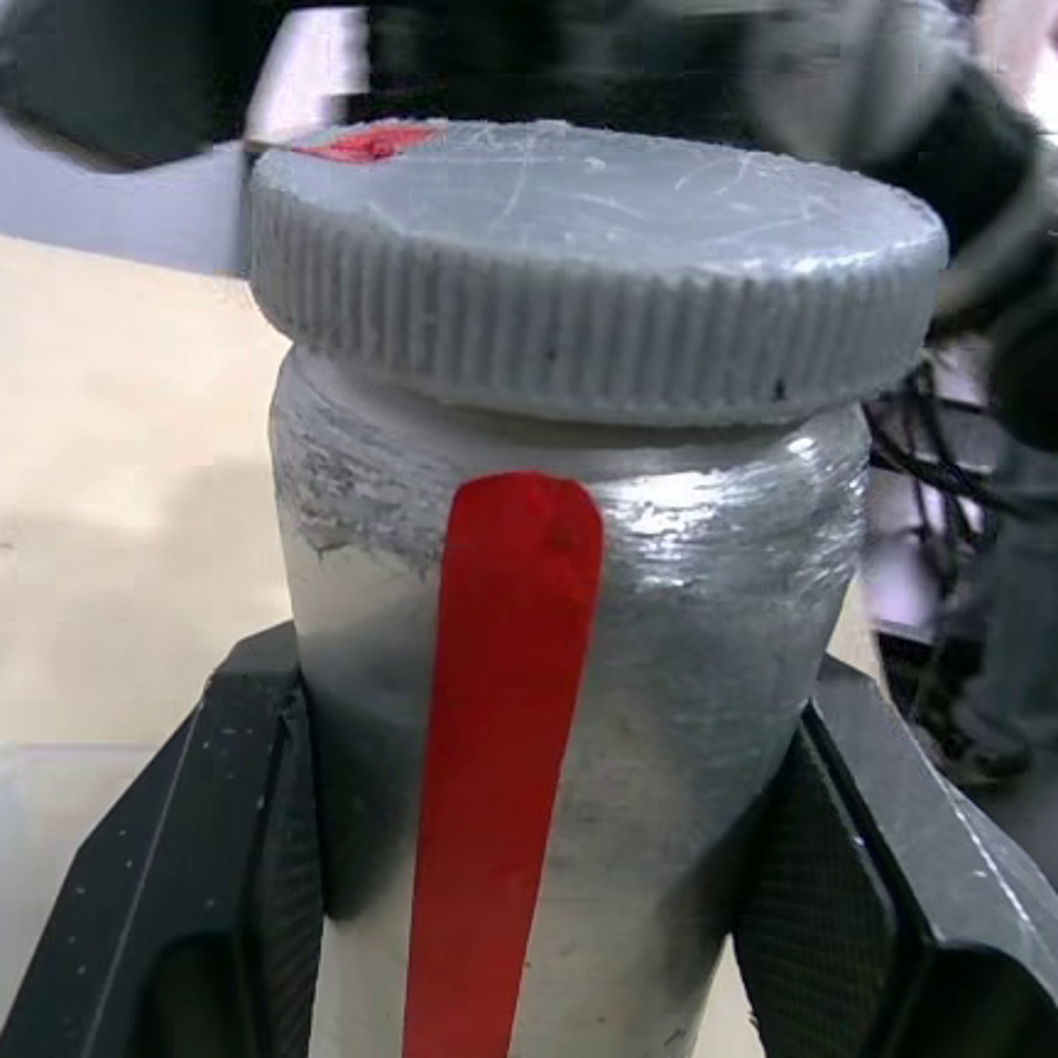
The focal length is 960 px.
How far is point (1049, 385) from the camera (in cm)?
29.1
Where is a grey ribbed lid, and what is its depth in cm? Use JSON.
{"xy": [549, 270], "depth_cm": 5.4}
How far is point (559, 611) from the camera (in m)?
0.060
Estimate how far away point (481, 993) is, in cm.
7.6
